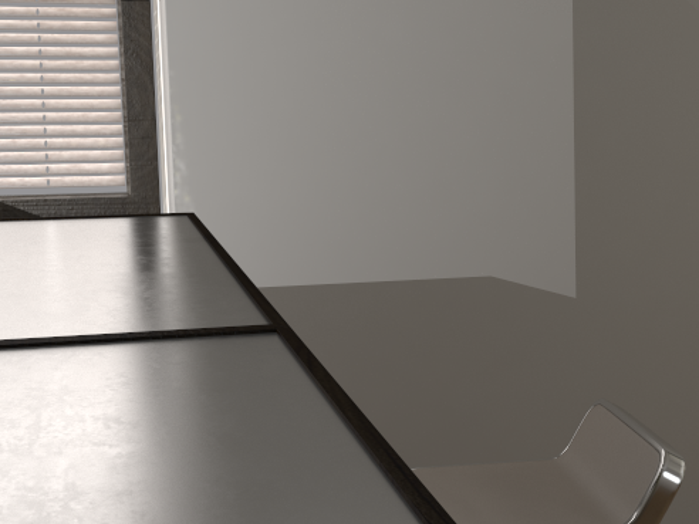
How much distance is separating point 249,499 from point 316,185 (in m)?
2.61

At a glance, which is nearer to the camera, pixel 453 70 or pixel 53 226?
pixel 53 226

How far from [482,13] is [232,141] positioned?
29.8 inches

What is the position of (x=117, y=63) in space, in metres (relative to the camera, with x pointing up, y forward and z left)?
(0.54, 3.57, 0.63)

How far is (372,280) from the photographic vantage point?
11.3 ft

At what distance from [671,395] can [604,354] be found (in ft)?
0.84

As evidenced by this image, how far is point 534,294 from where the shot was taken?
11.7 ft

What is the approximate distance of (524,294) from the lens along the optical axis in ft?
11.6

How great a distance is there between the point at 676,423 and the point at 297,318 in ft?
3.91

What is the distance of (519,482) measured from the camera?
82.3 inches

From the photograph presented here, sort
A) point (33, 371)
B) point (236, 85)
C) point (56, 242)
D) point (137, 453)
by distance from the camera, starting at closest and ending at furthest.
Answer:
1. point (137, 453)
2. point (33, 371)
3. point (56, 242)
4. point (236, 85)

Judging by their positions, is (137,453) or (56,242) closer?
(137,453)

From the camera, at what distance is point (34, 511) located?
80 centimetres

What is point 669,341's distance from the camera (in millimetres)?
3649

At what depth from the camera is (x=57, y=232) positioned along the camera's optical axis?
98.3 inches

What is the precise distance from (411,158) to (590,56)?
59 cm

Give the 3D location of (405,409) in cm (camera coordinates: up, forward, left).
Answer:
(-41, 352, -16)

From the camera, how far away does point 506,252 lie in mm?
3519

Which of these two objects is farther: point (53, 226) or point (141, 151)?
point (141, 151)

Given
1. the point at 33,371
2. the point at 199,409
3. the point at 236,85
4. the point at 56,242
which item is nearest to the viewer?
the point at 199,409

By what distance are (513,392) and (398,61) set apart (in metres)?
0.99

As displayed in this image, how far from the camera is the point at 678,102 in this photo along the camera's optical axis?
140 inches

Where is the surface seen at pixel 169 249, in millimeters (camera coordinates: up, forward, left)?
(21, 2182, 301)
